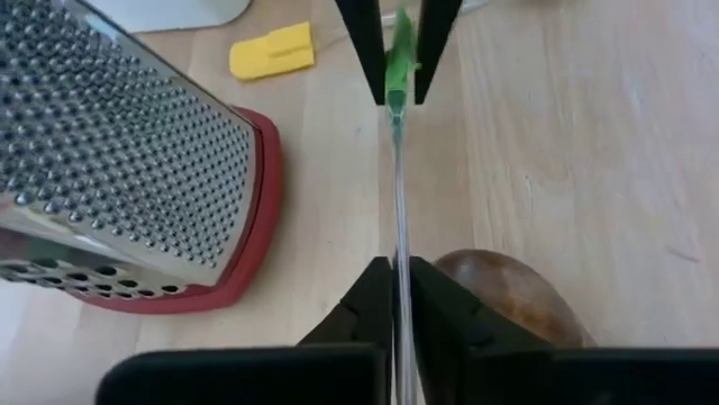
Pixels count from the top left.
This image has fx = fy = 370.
What is the depth value of the grater at pixel (124, 169) (cm)? Roughly is fine. -> 12 centimeters
What's the extra depth of pixel (301, 291) beyond pixel (46, 195) (cm)? Roughly is fine. -> 8 centimeters
Is pixel (110, 180) nearer to the camera than pixel (579, 110), or the other way round? -> pixel (110, 180)
Along the viewing direction, how far away is pixel (448, 162) (cm)? Roughly is fine. -> 19 centimeters
